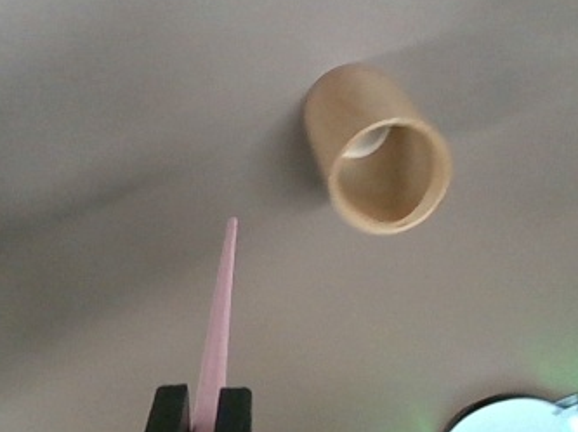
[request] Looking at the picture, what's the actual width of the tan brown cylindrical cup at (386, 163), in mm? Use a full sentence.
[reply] The tan brown cylindrical cup at (386, 163) is roughly 76mm across.
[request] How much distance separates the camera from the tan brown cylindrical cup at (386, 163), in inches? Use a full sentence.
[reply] The distance between the lens and the tan brown cylindrical cup at (386, 163) is 20.6in.
